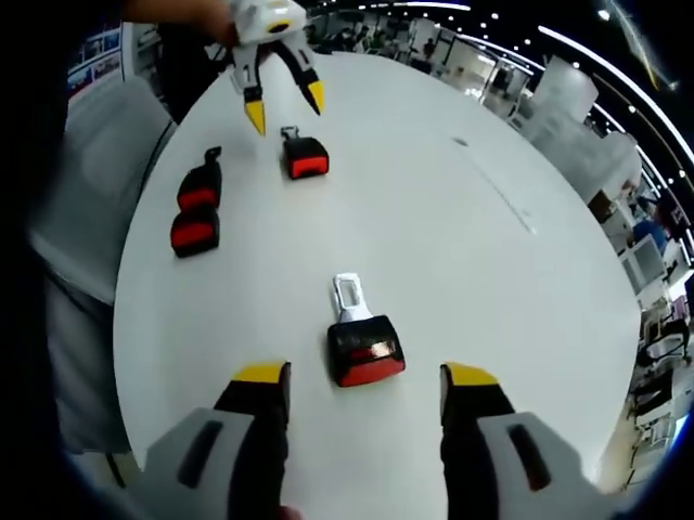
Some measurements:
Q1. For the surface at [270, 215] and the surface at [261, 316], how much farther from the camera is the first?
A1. approximately 55 millimetres

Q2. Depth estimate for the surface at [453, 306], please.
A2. approximately 207 millimetres

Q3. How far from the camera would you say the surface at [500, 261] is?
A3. approximately 250 millimetres

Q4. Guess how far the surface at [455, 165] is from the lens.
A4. approximately 352 millimetres

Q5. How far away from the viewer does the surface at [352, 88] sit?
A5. approximately 523 millimetres

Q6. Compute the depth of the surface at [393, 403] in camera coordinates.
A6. approximately 155 millimetres

